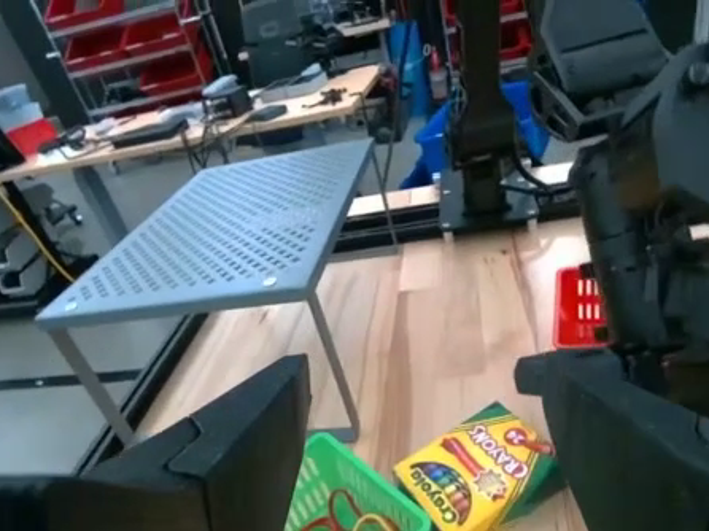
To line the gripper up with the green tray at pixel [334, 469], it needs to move 1.8 inches left.
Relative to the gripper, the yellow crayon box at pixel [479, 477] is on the right.
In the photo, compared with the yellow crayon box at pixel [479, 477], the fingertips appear higher.
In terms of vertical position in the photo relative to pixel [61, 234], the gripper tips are further down.
